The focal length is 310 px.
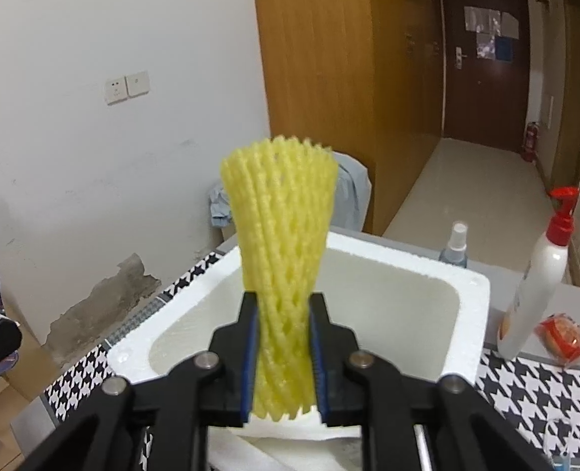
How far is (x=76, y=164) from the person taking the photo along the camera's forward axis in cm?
80.9

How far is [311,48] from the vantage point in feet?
3.958

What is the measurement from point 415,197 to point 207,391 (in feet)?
7.463

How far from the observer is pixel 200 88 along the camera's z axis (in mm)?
1136

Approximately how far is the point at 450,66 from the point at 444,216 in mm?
2160

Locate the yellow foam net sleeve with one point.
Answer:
(280,263)

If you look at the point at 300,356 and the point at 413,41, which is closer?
the point at 300,356

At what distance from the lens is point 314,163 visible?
119 millimetres

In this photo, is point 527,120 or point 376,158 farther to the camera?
point 527,120

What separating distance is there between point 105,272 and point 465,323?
116.8 centimetres

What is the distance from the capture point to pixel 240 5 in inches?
44.47

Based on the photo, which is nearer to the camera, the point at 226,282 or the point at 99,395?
the point at 99,395

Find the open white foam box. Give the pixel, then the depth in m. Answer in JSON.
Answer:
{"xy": [473, 298], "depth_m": 0.162}

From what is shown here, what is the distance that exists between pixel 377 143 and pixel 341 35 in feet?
1.702

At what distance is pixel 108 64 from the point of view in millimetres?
779

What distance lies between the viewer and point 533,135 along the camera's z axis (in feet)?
7.972

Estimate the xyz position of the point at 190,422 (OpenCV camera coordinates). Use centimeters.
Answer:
(-2.2, 4.2, 5.6)

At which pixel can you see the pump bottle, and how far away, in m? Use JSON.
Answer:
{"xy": [538, 278], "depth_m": 0.216}

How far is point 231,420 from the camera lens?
0.065m

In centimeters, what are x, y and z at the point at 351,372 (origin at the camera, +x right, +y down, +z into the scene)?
(1.6, 3.6, 7.3)
